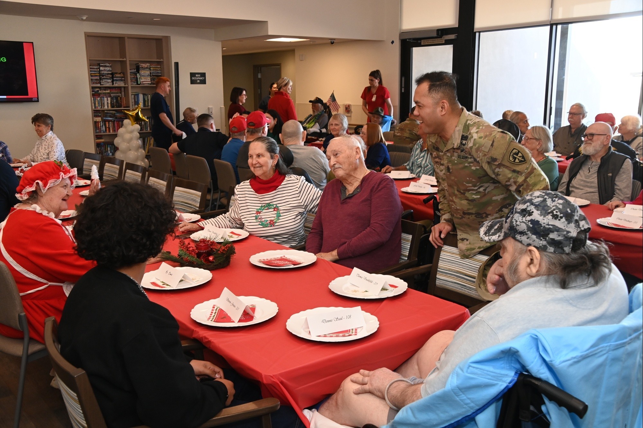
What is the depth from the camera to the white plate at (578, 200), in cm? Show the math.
Opposite edges: (563, 196), (590, 202)
Actual size across the line of sight ≈ 19.4 cm
Size in the image = √((590 − 563)² + (202 − 196)²) = 28 px
Focal length ≈ 540 px
Distance = focal length × actual size ÷ size in the image = 540 × 19.4 ÷ 28 = 374.1 cm
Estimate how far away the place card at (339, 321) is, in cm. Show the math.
Opposite edges: (308, 326), (362, 315)
Actual size across the line of sight ≈ 19.5 cm
Size in the image = √((362 − 308)² + (326 − 315)²) = 55 px
Distance = focal length × actual size ÷ size in the image = 540 × 19.5 ÷ 55 = 191.5 cm
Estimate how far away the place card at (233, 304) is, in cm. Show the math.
Opposite edges: (224, 287), (254, 315)
Actual size across the line of sight ≈ 15.3 cm
Size in the image = √((254 − 224)² + (315 − 287)²) = 41 px
Distance = focal length × actual size ÷ size in the image = 540 × 15.3 ÷ 41 = 201.5 cm
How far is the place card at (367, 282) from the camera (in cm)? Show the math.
Opposite edges: (353, 269), (391, 288)
Actual size across the line of sight ≈ 18.4 cm
Size in the image = √((391 − 353)² + (288 − 269)²) = 42 px
Distance = focal length × actual size ÷ size in the image = 540 × 18.4 ÷ 42 = 236.6 cm
